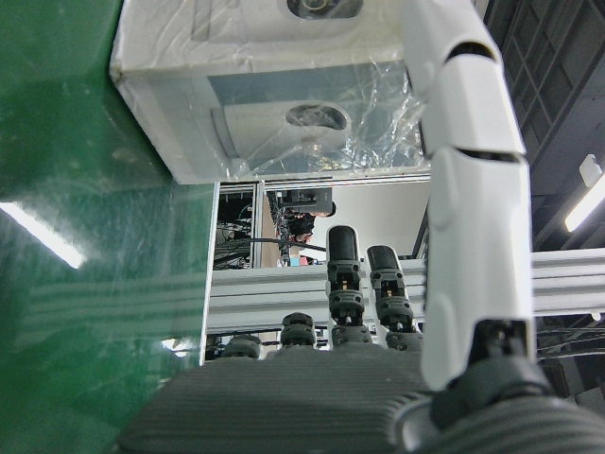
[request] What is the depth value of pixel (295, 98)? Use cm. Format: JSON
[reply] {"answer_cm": 19.3}
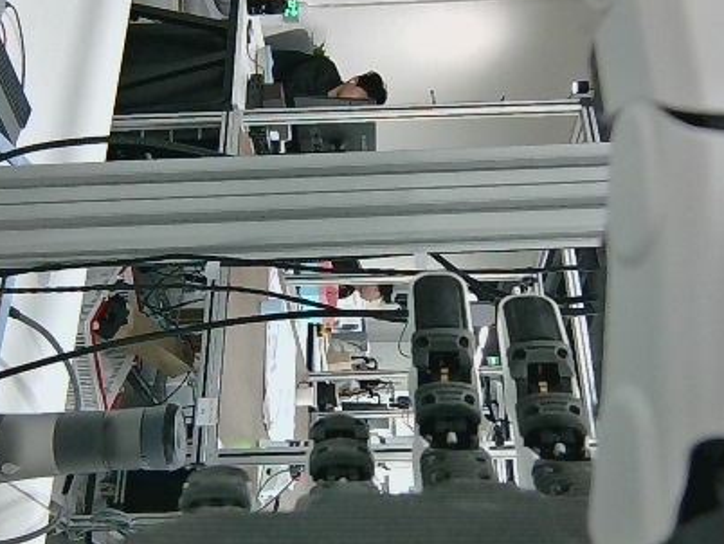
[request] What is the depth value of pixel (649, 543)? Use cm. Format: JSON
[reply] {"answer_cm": 7.8}
